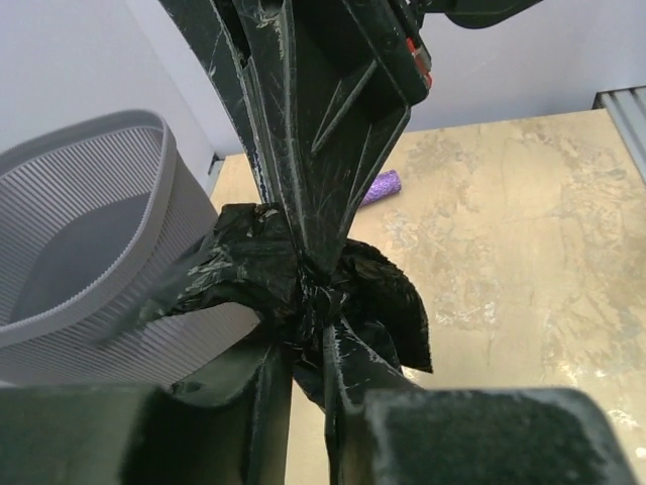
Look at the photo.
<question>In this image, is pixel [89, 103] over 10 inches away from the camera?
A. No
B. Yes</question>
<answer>B</answer>
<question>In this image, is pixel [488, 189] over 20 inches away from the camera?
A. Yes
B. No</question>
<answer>A</answer>
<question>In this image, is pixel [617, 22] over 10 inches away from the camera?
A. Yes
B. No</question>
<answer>A</answer>
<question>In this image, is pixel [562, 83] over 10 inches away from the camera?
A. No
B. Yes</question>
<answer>B</answer>
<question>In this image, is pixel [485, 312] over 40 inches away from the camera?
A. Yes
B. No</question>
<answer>B</answer>
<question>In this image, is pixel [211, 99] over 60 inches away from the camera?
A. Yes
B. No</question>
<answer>B</answer>
